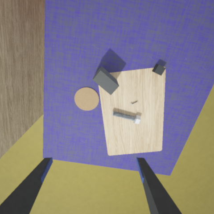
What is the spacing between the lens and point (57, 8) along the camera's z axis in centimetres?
41.6

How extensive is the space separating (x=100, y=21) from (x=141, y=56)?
171mm

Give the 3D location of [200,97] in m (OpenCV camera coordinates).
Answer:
(0.349, -0.038, 0.526)

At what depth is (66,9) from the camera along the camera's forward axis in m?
0.417

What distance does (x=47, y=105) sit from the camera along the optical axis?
53.3 cm

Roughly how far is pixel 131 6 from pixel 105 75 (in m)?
0.224

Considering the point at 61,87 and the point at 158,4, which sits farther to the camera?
the point at 61,87

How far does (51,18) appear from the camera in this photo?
426 mm

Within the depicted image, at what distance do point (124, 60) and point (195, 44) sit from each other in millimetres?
235

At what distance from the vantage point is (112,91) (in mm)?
411

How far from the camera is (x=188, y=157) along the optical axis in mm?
1404

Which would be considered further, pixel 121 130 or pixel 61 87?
pixel 121 130

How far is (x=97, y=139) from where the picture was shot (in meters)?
0.594

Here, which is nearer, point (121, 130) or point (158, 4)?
point (158, 4)

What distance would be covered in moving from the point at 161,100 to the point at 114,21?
12.40 inches

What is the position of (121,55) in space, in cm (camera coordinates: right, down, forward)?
(5.0, -17.1, 46.9)

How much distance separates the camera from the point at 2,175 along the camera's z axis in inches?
58.11
